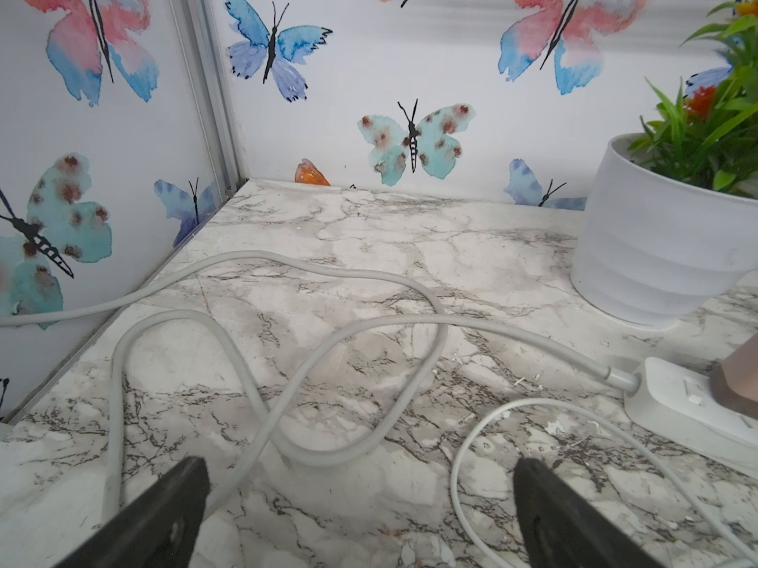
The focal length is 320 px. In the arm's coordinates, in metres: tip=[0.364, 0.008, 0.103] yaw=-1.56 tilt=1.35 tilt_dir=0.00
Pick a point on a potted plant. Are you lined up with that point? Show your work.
Potted plant: pixel (666, 246)
Where the gripper would land if it went straight down: (352, 562)
Gap right in the image ~ 0.214 m
Gap up in the image ~ 0.145 m
Image right, in the arm's axes = (cos(yaw), sin(yaw)) = (cos(-1.56), sin(-1.56)) = (0.011, -1.000)
Image up, in the arm's axes = (-sin(yaw), cos(yaw)) = (1.000, 0.011)
Move = gap right * image right + gap up * image up = 0.214 * (0.011, -1.000) + 0.145 * (1.000, 0.011) = (0.147, -0.212) m
Goal = tip + move = (0.364, 0.008) + (0.147, -0.212) = (0.511, -0.204) m
Distance to move = sqrt(0.147**2 + (-0.212)**2) = 0.258 m
Lined up (within 0.02 m)? 0.258 >= 0.02, so no
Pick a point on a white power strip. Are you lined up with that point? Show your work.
White power strip: pixel (685, 408)
Where the gripper would land if it went straight down: (352, 562)
Gap right in the image ~ 0.200 m
Gap up in the image ~ 0.064 m
Image right, in the arm's axes = (cos(yaw), sin(yaw)) = (cos(-1.56), sin(-1.56)) = (0.011, -1.000)
Image up, in the arm's axes = (-sin(yaw), cos(yaw)) = (1.000, 0.011)
Move = gap right * image right + gap up * image up = 0.200 * (0.011, -1.000) + 0.064 * (1.000, 0.011) = (0.066, -0.199) m
Goal = tip + move = (0.364, 0.008) + (0.066, -0.199) = (0.430, -0.191) m
Distance to move = sqrt(0.066**2 + (-0.199)**2) = 0.210 m
Lined up (within 0.02 m)? 0.210 >= 0.02, so no
